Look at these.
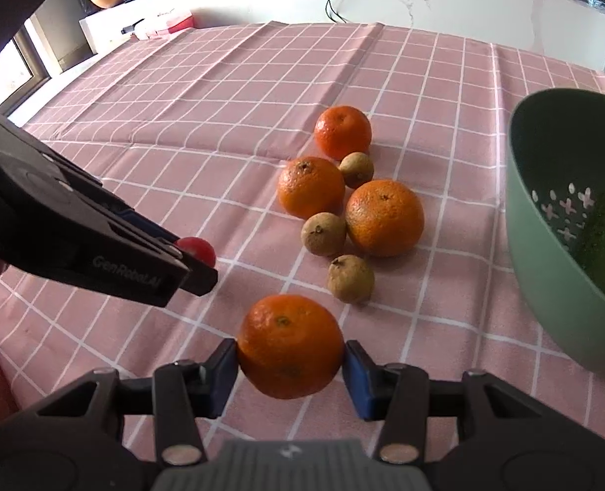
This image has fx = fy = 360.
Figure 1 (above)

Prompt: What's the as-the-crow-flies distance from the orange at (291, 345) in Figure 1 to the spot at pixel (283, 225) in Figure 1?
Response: 13.5 centimetres

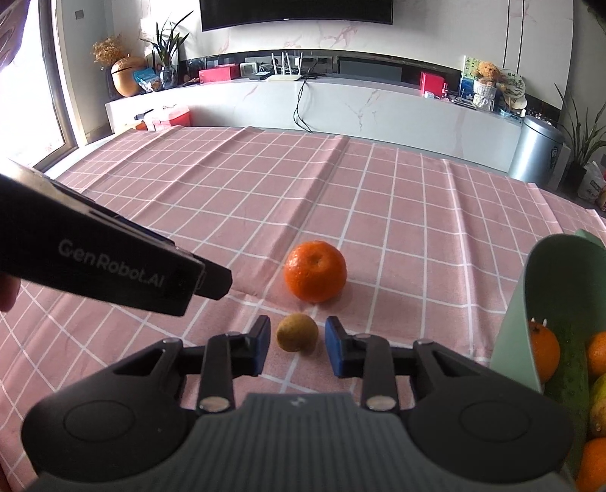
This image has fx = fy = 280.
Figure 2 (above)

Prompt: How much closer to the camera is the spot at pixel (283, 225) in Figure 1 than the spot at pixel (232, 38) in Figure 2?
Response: 120.0 centimetres

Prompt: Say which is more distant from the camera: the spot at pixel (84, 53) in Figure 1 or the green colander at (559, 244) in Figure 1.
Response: the spot at pixel (84, 53) in Figure 1

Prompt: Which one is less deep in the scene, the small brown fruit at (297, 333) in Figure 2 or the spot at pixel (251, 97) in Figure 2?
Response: the small brown fruit at (297, 333) in Figure 2

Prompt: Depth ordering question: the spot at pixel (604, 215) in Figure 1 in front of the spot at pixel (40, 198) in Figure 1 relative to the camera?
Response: no

